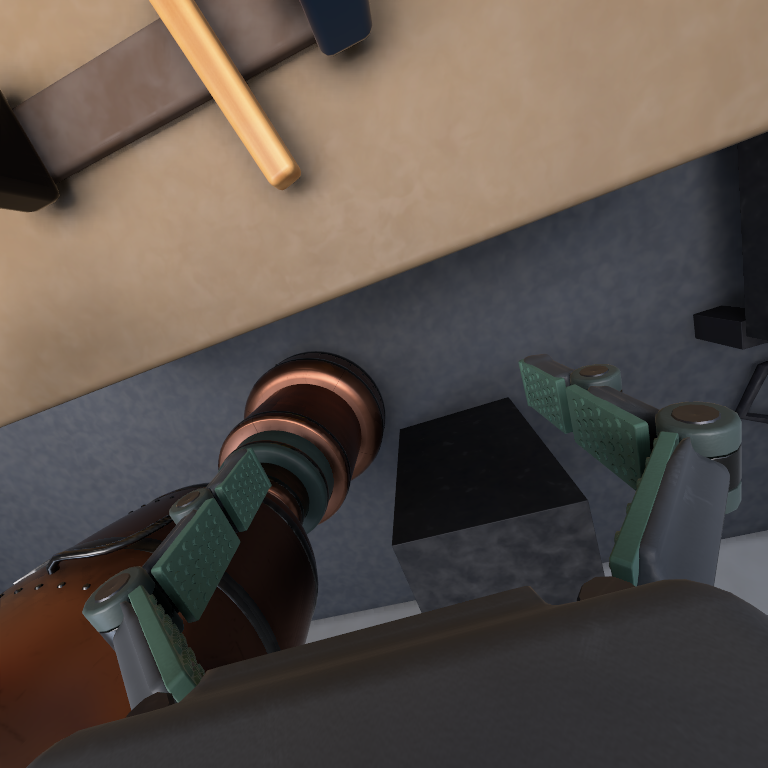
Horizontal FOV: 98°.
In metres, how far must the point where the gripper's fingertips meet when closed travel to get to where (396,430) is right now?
1.229

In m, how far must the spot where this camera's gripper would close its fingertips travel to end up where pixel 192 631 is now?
0.373

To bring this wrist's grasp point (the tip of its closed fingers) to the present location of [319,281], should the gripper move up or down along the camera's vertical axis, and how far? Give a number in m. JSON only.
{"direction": "up", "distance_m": 0.161}

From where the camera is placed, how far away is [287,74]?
1.260 feet

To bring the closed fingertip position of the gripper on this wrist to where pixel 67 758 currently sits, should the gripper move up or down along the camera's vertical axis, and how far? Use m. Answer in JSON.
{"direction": "down", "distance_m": 0.025}

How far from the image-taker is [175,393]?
1407 millimetres

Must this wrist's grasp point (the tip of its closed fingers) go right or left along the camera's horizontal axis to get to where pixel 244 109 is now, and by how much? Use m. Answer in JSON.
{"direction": "left", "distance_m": 0.148}

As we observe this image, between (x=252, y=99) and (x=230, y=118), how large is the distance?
0.030 metres

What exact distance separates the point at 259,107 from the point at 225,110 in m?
0.035

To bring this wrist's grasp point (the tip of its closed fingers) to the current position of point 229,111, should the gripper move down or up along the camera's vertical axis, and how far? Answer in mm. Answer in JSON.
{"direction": "up", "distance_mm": 308}

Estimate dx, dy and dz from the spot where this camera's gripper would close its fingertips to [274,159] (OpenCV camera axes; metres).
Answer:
(-0.121, -0.265, 0.194)

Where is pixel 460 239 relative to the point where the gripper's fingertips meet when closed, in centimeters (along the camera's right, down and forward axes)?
(9.6, -20.6, 25.8)

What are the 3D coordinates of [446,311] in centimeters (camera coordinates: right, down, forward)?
(22.7, -26.4, 121.5)

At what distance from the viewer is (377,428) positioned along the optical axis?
1.187 m

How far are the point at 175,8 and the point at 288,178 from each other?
0.571ft

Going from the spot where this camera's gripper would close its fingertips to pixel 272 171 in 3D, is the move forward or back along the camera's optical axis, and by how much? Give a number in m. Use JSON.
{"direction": "forward", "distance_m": 0.198}

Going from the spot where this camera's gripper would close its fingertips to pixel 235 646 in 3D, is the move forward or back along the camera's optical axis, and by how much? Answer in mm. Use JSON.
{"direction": "forward", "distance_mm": 215}

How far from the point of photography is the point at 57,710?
0.268 m

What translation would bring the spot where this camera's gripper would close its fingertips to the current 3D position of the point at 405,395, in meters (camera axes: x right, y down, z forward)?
(0.084, 0.025, 1.163)

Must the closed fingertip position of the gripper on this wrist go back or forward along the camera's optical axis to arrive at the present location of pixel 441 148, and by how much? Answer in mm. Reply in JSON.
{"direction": "forward", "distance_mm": 227}
